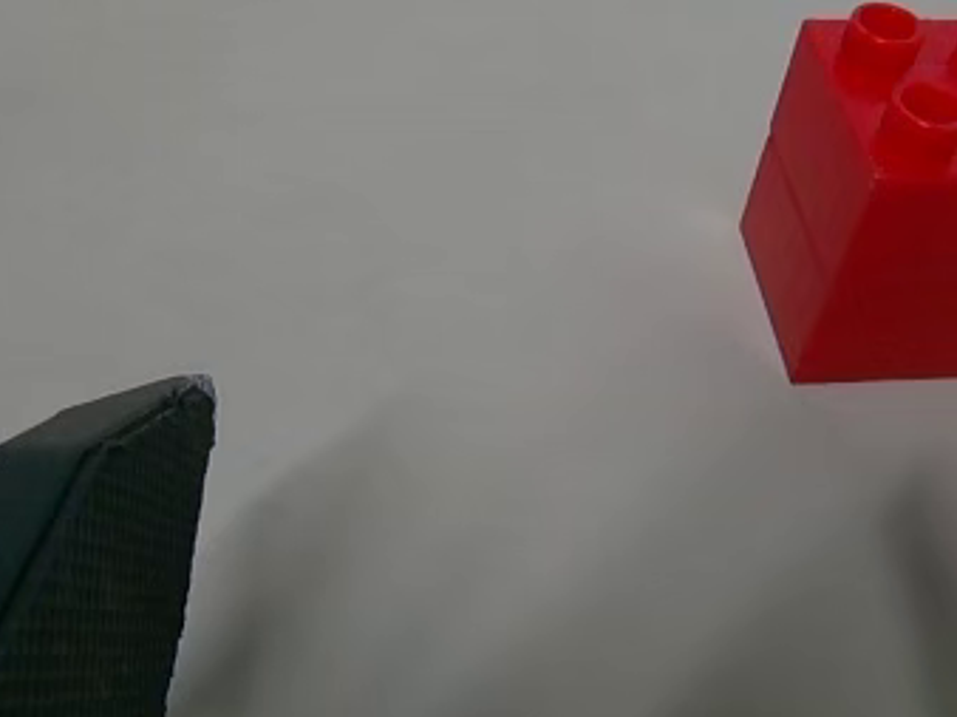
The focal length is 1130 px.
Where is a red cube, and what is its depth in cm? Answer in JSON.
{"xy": [930, 194], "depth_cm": 11.3}
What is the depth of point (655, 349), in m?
0.14
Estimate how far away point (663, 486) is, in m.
0.12
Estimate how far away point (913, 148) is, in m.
0.11
